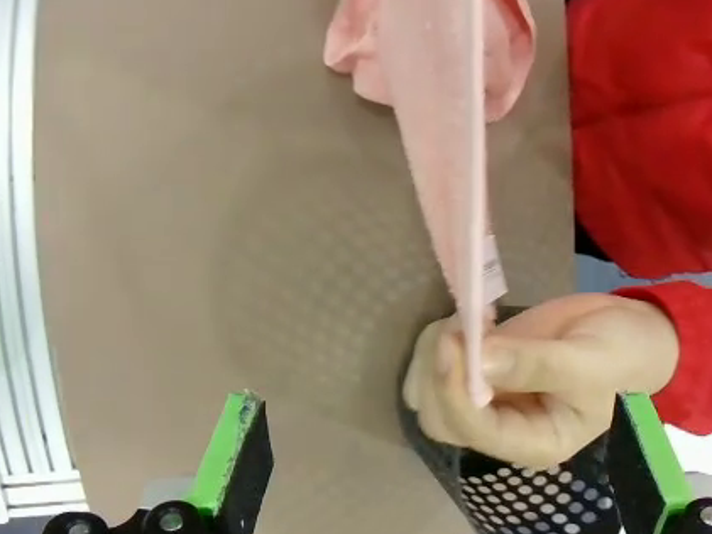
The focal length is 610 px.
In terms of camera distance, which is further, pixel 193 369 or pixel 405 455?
pixel 405 455

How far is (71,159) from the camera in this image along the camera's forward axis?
0.534 meters

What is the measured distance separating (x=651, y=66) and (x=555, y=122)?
0.156 m

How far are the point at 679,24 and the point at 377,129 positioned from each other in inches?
13.15

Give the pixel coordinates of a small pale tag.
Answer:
(494,276)

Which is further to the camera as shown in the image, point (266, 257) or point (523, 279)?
point (523, 279)

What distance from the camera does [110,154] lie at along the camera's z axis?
1.790 feet

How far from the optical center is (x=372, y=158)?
0.629 m

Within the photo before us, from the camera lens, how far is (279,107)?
1.946 feet

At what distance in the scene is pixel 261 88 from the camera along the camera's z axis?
1.919 ft

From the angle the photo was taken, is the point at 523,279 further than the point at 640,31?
Yes

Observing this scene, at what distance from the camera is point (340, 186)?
622 millimetres

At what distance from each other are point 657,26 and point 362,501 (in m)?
0.619

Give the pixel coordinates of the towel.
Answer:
[440, 87]

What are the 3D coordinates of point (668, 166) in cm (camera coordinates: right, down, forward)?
(31.8, -10.3, 56.3)

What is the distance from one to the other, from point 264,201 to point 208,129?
0.090m

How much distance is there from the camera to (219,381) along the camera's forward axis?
604 mm

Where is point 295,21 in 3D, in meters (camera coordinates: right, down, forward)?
(-0.065, -0.248, 0.586)

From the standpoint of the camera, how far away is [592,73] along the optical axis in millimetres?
661
